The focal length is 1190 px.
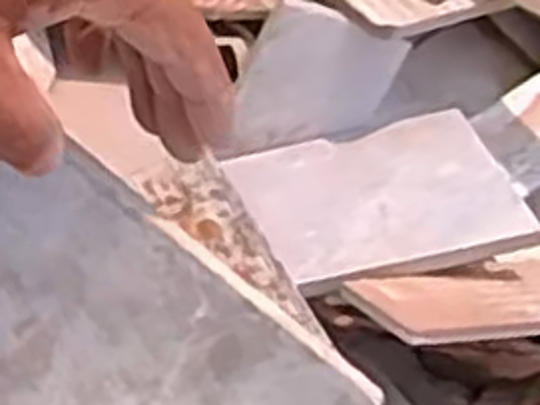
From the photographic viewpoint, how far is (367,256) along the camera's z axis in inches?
20.46

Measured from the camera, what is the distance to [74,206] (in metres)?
0.393

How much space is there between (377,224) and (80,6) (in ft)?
0.779

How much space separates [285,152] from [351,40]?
0.062 metres

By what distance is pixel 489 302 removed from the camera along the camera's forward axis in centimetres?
51.0

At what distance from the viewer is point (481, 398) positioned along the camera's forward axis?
1.842ft

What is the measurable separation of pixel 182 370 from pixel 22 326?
5.8cm

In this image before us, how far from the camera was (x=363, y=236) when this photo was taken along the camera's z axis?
1.748 feet

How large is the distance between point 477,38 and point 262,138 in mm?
146

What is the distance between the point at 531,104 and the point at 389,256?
144 mm

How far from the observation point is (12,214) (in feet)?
1.309

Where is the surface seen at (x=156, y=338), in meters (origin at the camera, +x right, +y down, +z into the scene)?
(-0.039, 0.046, 0.411)

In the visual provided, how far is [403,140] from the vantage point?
0.586 m

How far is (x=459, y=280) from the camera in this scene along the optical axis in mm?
520

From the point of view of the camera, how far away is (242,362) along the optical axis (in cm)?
40.9

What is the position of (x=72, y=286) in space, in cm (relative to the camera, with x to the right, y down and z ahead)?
(-6.7, 2.9, 40.8)

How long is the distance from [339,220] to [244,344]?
0.146 metres

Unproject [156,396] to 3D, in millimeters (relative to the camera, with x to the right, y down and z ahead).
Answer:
(-40, 67, 423)
